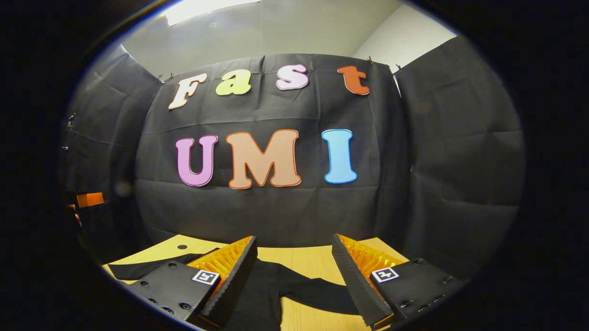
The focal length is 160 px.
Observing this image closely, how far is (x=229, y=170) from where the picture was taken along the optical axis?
2.602 feet

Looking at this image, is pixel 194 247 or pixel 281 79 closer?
pixel 194 247

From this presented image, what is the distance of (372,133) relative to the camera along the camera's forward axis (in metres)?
0.943

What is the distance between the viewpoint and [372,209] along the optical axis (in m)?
0.854

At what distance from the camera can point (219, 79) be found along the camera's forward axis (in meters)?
0.924

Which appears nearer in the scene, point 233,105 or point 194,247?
point 194,247

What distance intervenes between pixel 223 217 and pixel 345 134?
868 millimetres

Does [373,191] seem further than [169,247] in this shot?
Yes

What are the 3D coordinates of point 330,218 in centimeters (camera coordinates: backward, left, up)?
(-80.0, -19.8, -32.0)

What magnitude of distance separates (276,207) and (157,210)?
77.3cm

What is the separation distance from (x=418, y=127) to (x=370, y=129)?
0.400 meters

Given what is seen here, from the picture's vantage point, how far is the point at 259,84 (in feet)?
3.008

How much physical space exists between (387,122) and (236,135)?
983 millimetres

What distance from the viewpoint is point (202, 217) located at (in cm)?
72.7

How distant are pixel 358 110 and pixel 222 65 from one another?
110.3cm

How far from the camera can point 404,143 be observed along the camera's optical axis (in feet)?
3.131

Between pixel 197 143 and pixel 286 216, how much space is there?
689 millimetres

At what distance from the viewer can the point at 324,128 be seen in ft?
2.966

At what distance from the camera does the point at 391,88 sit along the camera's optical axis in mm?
1018

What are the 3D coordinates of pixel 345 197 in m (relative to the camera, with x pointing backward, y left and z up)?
(-0.832, -0.282, -0.194)

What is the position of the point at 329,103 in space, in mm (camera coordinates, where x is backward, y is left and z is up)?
(-942, -220, 450)
